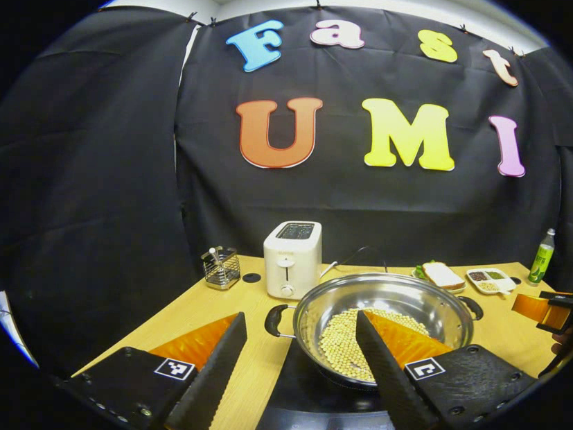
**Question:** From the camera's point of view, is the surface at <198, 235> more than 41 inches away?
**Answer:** No

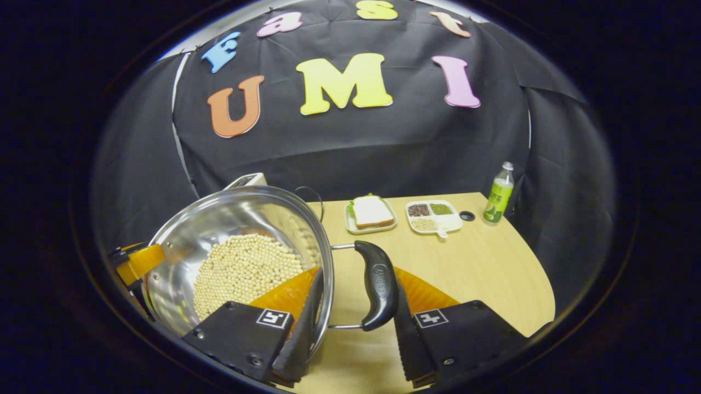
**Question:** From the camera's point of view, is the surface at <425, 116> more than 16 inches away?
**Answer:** Yes

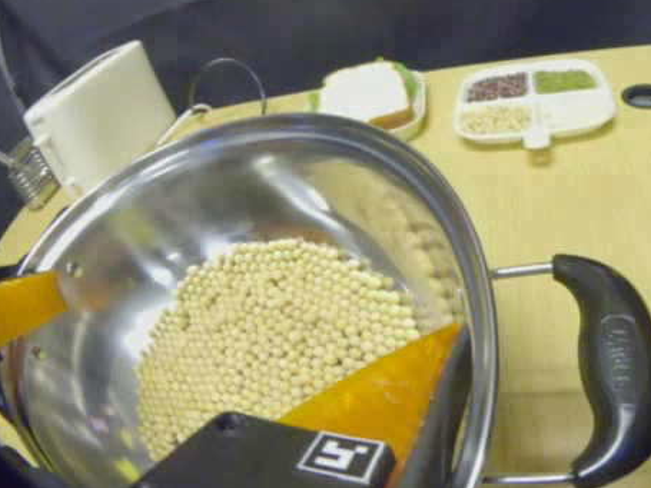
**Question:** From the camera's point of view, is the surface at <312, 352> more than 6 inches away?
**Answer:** Yes

